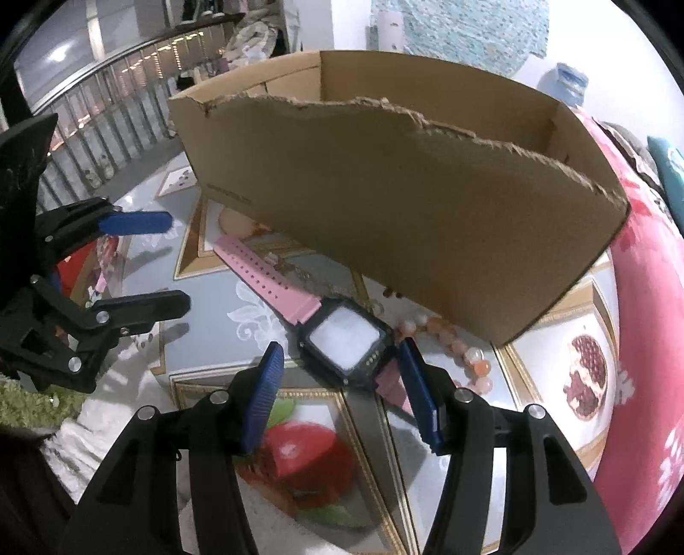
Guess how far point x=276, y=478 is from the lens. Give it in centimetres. Point x=276, y=478 sits about 10.5 cm away.
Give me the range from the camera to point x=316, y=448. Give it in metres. About 0.112 m from the camera.
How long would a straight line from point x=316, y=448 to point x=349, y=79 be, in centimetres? ~37.2 cm
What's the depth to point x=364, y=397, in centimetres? About 12.6 cm.
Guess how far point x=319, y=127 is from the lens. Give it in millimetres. It's about 98 mm away.
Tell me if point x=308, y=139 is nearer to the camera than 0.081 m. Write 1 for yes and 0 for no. 0
